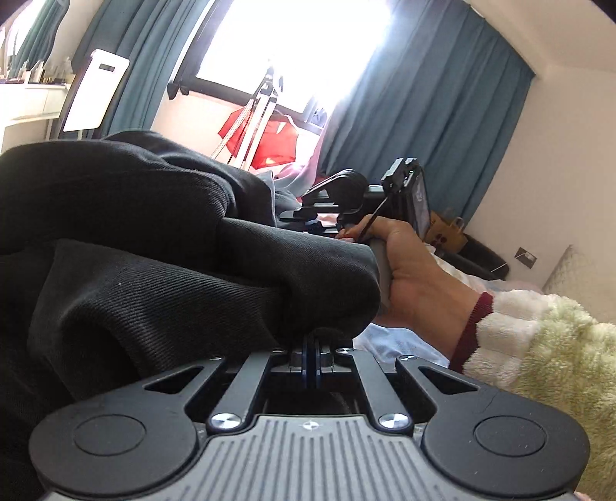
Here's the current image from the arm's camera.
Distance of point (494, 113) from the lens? 1.73 metres
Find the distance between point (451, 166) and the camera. 1.85 metres
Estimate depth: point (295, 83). 1.65 metres
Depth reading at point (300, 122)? 1.78 metres
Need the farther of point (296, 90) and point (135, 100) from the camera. point (296, 90)
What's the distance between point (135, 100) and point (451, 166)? 2.19 metres
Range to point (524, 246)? 1.67 metres
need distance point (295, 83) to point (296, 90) 0.06 metres
